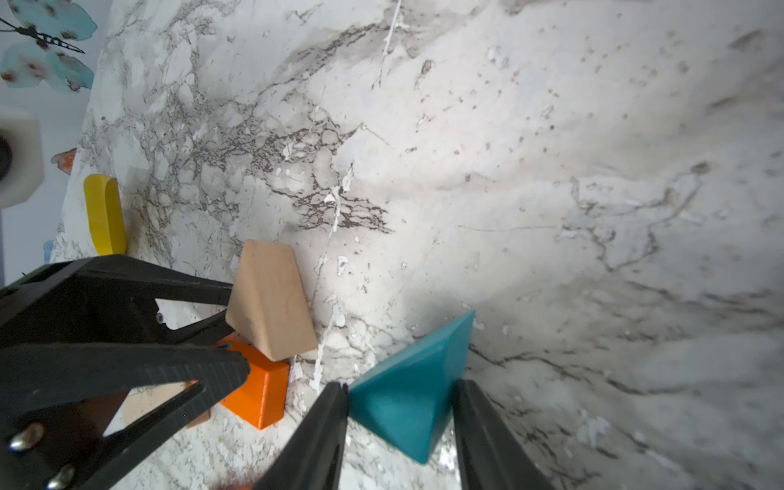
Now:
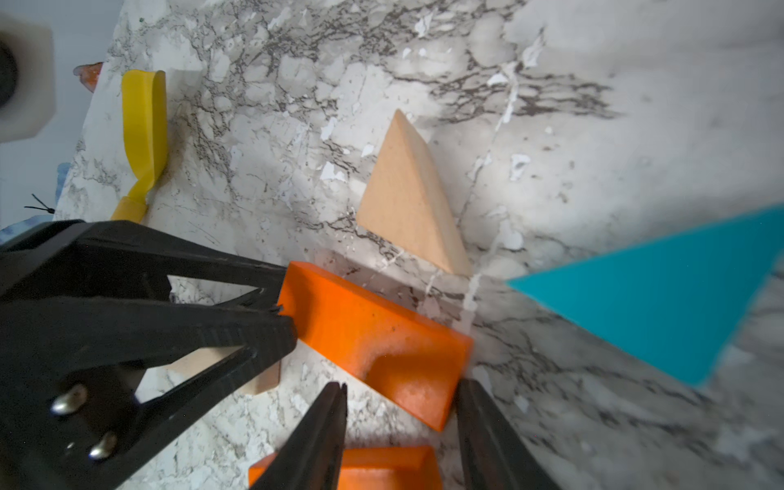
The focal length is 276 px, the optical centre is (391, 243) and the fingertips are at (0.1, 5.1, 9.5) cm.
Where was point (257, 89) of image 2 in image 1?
[187, 190]
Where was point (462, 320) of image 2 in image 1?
[315, 379]
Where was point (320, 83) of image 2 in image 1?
[227, 190]
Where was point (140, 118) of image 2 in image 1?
[98, 218]
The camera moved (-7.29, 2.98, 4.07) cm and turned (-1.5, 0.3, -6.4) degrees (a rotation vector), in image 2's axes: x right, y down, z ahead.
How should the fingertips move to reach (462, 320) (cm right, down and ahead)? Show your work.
In image 1: (315, 379)
Lens distortion: small
Without the rotation = (315, 379) rotated by (1.5, -0.3, 6.4) degrees = (300, 361)
Disparity in x = 300 - 462 = -162 px
Pixels from centre = 300 - 391 = -91 px
Depth = (focal length × move right - pixels from centre × move ahead) / disparity = (276 × (-7.29) - (-91) × 4.07) / (-162) = (-2012.04 - (-370.37)) / (-162) = -1641.67 / (-162) = 10.1 cm
Right of the camera ≈ 2.6 cm
Down from the camera ≈ 2.6 cm
Offset = (right, down, depth) - fingertips = (2.6, 2.6, 10.1) - (0.1, 5.1, 9.5) = (2.5, -2.5, 0.6) cm
Between the fingers? no
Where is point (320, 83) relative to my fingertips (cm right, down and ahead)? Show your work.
In image 1: (227, 190)
Lens distortion: small
Without the rotation = (227, 190) rotated by (1.5, -0.3, 6.4) degrees = (231, 164)
Disparity in x = 231 - 320 = -89 px
Pixels from centre = 231 - 391 = -160 px
Depth = (focal length × move right - pixels from centre × move ahead) / disparity = (276 × (-7.29) - (-160) × 4.07) / (-89) = (-2012.04 - (-651.2)) / (-89) = -1360.84 / (-89) = 15.3 cm
Right of the camera ≈ -4.0 cm
Down from the camera ≈ -8.3 cm
Offset = (right, down, depth) - fingertips = (-4.0, -8.3, 15.3) - (0.1, 5.1, 9.5) = (-4.1, -13.4, 5.8) cm
Between the fingers? no
